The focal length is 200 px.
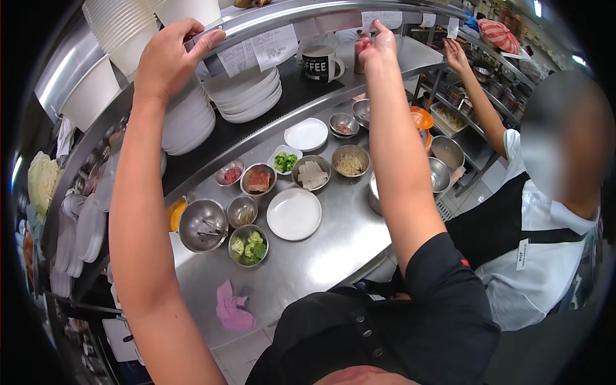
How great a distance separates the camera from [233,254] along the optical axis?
0.77 meters

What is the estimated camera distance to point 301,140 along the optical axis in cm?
99.4

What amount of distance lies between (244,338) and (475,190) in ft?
8.49

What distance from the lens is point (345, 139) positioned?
1.01m

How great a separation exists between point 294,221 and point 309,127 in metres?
0.52

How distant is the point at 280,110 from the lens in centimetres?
43.3

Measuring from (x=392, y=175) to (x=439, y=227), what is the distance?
0.369 feet

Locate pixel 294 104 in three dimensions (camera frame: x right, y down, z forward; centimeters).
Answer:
(-5.0, -21.6, 43.4)

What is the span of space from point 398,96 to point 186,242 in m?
0.92

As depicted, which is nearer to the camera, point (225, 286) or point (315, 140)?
point (225, 286)

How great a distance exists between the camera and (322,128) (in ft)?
3.24

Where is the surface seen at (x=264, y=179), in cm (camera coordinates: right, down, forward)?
(-23.1, -6.8, 86.8)

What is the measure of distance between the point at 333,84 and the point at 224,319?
90.5 centimetres

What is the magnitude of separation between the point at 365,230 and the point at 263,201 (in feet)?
1.59

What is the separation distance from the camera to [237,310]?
635 millimetres

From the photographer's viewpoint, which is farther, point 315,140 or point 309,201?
point 315,140

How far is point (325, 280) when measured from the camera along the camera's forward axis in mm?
716

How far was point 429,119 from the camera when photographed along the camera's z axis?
2.773ft

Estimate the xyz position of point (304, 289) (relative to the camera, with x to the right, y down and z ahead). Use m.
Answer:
(-0.043, 0.372, 0.707)

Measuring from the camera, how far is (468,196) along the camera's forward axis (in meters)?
1.75
